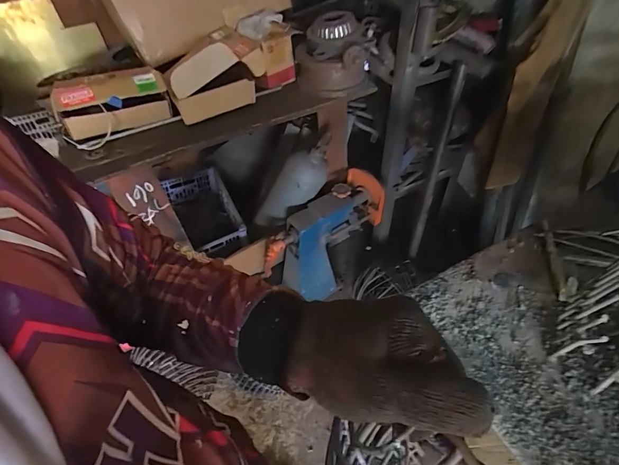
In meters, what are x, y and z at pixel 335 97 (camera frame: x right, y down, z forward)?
(0.078, -0.401, 1.067)

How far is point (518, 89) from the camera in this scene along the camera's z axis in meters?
0.973

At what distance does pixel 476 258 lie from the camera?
1.668 feet

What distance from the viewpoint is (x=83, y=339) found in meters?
0.196

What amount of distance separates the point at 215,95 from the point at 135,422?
90.6cm

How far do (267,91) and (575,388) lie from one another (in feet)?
3.348

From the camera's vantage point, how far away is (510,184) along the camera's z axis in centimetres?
116.5

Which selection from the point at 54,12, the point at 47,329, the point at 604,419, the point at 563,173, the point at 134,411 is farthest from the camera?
the point at 54,12

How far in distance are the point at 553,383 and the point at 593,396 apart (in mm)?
40

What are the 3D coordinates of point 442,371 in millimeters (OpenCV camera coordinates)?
(74, 77, 199)

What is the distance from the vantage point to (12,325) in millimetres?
162

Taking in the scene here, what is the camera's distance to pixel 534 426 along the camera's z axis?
0.376m

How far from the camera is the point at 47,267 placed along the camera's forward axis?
0.624 feet

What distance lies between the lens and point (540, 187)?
1.201 meters

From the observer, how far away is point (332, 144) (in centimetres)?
123.9

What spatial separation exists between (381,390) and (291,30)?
114.5cm

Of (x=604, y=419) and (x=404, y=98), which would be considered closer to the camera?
(x=604, y=419)

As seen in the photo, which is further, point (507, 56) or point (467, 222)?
point (467, 222)

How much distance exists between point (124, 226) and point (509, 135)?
1.146 m

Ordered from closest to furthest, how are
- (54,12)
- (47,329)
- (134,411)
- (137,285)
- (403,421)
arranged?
(47,329)
(403,421)
(134,411)
(137,285)
(54,12)

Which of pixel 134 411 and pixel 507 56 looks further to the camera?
pixel 507 56

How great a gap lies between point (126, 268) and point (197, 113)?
79.6 cm

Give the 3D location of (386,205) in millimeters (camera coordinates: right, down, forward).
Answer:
(318, -110, 1480)
